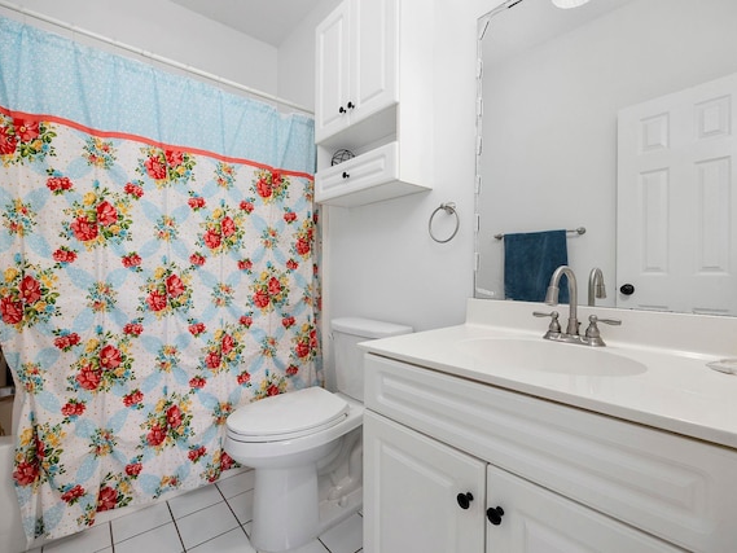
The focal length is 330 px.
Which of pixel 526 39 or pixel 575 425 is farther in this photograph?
pixel 526 39

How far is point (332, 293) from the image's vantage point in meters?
1.98

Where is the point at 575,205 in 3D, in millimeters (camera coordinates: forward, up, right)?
(1033, 221, 643)

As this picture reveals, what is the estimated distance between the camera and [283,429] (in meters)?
1.21

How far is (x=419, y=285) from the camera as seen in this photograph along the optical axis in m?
1.47

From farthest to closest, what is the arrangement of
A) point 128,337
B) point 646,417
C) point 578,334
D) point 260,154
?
point 260,154 > point 128,337 > point 578,334 > point 646,417

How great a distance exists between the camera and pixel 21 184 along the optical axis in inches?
46.5

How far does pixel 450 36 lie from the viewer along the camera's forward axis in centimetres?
133

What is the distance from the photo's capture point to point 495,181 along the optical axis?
47.8 inches

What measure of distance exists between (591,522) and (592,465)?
9 centimetres

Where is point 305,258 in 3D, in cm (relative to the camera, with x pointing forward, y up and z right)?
(186, 10, -35)

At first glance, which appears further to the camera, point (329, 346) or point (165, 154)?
point (329, 346)

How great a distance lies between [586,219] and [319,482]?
5.13ft

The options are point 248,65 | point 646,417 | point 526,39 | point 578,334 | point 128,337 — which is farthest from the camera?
point 248,65

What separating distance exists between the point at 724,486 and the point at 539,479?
25cm

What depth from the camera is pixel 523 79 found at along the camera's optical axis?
1150 millimetres

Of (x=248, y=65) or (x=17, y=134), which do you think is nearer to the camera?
(x=17, y=134)

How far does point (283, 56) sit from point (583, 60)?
2076 millimetres

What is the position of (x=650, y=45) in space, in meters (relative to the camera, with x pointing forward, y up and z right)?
(0.90, 0.62, 0.76)

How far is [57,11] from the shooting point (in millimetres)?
1693

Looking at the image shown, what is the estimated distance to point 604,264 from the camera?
0.97 meters

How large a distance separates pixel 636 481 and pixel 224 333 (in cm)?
154

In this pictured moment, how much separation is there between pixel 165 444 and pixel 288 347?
26.1 inches
